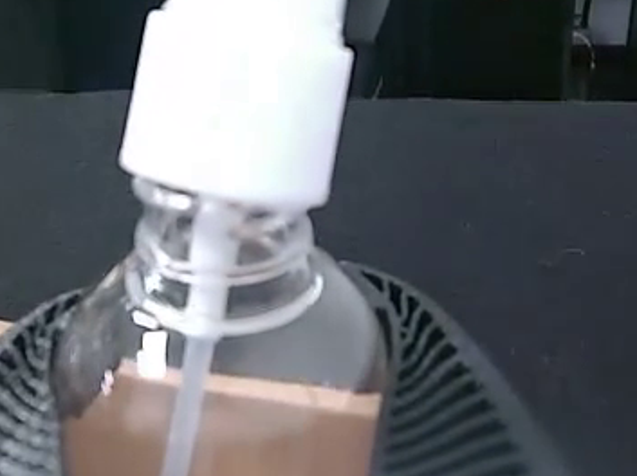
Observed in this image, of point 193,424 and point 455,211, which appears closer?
point 193,424

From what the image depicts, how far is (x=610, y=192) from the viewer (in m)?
0.262

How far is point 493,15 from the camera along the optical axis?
4.843 ft

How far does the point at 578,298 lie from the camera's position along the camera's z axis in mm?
227

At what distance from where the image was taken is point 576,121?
11.64 inches

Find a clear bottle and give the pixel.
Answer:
(244, 330)

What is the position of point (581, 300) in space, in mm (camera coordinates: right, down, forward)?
(71, 17, 226)

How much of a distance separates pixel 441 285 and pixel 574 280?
37 millimetres

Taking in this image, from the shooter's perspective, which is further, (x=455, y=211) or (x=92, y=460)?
(x=455, y=211)

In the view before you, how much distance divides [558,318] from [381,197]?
0.072 metres

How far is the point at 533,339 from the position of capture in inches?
8.52

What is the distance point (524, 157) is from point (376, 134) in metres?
0.054

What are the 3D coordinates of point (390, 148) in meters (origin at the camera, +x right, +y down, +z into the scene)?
(0.026, -0.032, 0.291)

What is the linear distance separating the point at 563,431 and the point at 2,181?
0.209 m

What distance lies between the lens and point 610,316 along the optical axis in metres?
0.221

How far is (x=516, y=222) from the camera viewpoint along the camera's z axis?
10.00 inches

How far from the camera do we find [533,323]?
220 millimetres
